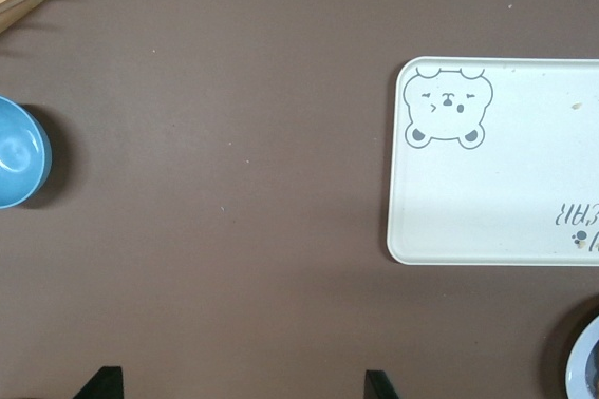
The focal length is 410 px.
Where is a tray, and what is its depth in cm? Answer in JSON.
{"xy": [498, 152], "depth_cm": 53.5}
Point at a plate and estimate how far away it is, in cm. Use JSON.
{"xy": [582, 361], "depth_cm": 55.9}
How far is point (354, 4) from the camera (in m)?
0.506
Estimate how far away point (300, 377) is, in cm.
59.0
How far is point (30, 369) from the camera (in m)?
0.586
